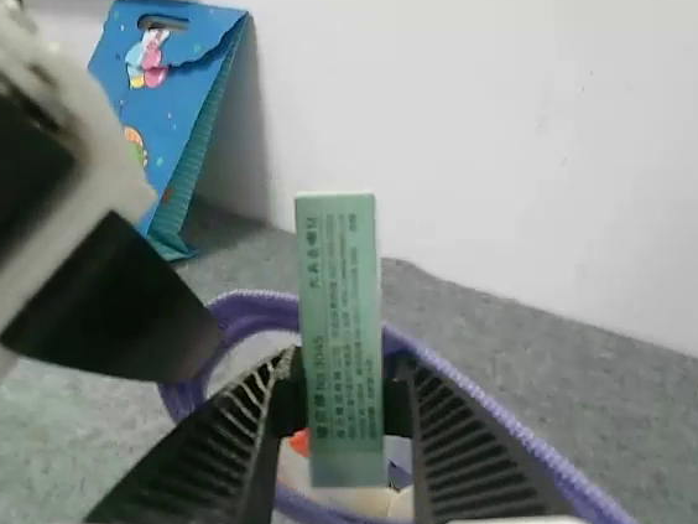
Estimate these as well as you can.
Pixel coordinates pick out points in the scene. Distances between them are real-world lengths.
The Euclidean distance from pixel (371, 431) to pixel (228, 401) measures 1.3 inches.
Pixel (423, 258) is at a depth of 20.5 inches.
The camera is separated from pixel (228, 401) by 4.0 inches.
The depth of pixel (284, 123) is 22.3 inches.
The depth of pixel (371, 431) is 4.7 inches.
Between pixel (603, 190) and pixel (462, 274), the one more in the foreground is pixel (603, 190).
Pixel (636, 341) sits 16.4 inches from the camera.
